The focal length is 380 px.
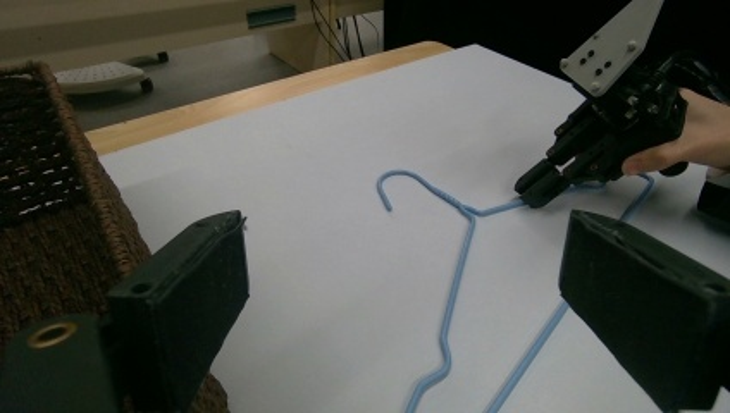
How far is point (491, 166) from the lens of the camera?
15.86 inches

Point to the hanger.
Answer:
[465,250]

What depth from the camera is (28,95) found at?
0.867 feet

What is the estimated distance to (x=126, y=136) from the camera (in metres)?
0.434

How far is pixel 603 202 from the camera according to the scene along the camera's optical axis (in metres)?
0.369

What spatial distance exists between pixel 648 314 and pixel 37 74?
0.360 m

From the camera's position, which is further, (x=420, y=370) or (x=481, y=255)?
(x=481, y=255)

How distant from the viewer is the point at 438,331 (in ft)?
0.844

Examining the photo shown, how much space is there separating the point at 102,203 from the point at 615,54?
0.336 metres

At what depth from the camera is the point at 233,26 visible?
4.389 feet

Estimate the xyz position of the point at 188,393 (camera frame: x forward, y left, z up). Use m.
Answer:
(0.067, 0.032, -0.034)

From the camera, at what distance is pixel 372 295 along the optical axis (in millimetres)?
276

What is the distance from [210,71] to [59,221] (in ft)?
5.610

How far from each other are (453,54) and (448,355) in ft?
1.752

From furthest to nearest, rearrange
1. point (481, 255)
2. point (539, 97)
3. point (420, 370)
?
1. point (539, 97)
2. point (481, 255)
3. point (420, 370)

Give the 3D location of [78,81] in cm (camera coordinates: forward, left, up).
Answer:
(144.7, 112.1, 48.9)

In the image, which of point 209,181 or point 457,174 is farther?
point 457,174

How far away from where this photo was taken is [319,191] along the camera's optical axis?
0.357 meters
